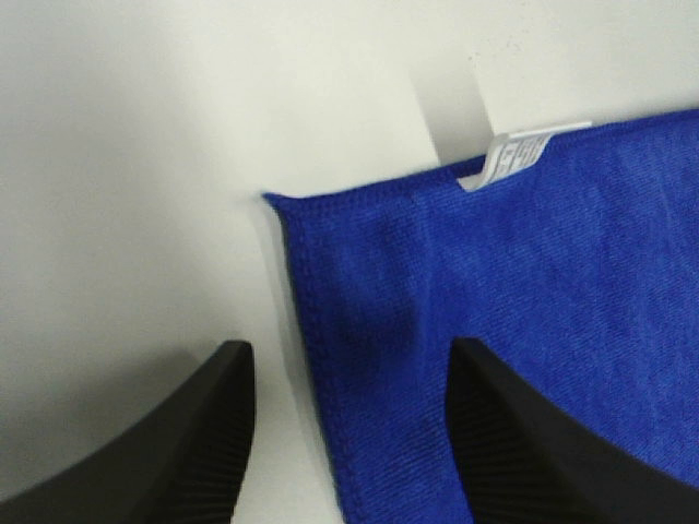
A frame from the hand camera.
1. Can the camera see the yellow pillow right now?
No
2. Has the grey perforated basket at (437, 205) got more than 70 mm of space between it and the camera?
There isn't a grey perforated basket in this view.
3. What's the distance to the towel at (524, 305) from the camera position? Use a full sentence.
The distance from the camera to the towel at (524, 305) comes out to 167 mm.
